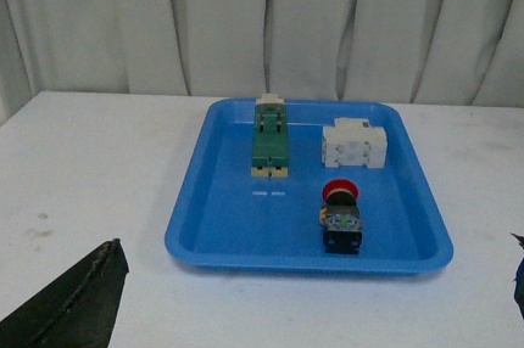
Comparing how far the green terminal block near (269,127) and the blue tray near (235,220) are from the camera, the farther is the green terminal block.
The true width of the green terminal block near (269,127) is 4.0 cm.
